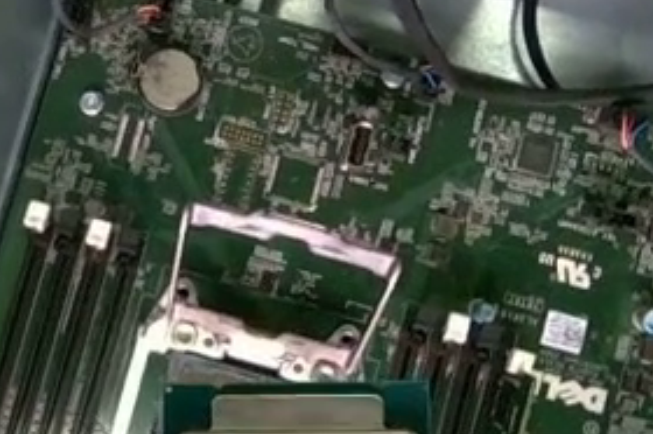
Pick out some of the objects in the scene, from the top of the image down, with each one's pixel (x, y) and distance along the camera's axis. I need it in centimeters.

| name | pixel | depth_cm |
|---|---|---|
| metal CPU socket bracket | [190, 327] | 29.7 |
| black RAM slot | [409, 360] | 29.3 |

